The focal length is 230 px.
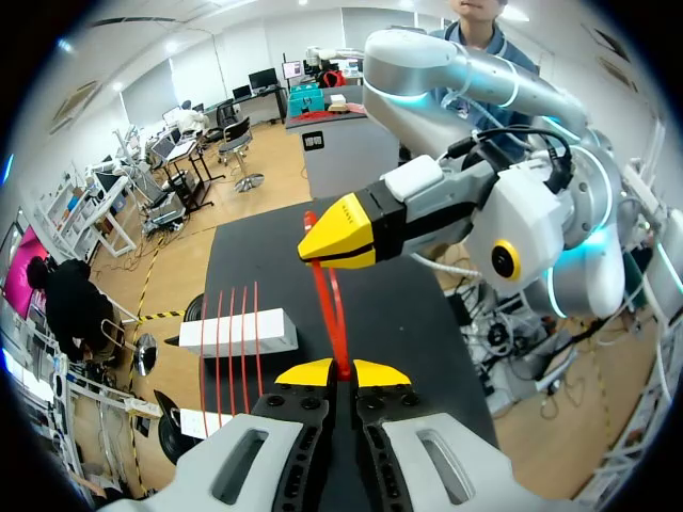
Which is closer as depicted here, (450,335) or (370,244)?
(370,244)

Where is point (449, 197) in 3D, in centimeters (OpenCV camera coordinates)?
(6.3, -4.0, 12.4)

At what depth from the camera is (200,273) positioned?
5.475 ft

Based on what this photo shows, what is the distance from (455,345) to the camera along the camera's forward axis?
1.583 feet

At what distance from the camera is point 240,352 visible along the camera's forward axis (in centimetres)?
47.2

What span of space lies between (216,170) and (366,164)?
242.4 cm

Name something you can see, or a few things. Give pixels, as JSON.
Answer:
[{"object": "thin red tape", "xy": [337, 339]}]

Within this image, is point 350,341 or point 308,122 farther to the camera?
point 308,122

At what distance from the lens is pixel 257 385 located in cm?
45.0

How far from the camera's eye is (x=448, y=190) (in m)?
0.12

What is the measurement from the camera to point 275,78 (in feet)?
9.50

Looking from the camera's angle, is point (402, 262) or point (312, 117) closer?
point (402, 262)

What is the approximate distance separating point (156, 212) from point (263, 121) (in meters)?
3.14

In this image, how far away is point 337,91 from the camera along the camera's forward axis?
6.808 ft

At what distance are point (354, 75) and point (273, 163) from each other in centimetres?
271.0

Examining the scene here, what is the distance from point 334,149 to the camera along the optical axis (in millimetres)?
1609

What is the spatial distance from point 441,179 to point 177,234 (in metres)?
2.73

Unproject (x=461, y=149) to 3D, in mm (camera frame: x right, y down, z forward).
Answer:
(100, -99, 160)
